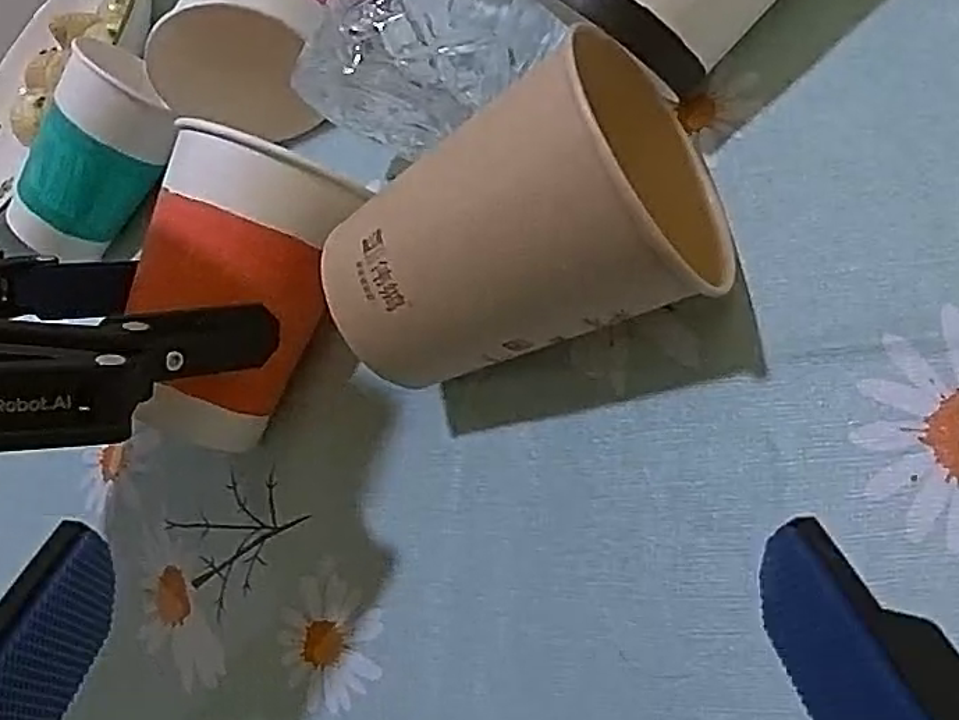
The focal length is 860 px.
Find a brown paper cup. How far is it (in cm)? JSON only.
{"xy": [568, 210], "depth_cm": 17.2}
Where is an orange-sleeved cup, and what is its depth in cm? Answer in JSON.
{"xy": [244, 210], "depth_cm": 24.0}
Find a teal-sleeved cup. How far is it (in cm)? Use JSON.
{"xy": [96, 159], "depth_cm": 35.3}
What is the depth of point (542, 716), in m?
0.190
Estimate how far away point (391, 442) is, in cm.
25.2
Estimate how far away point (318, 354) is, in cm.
28.5
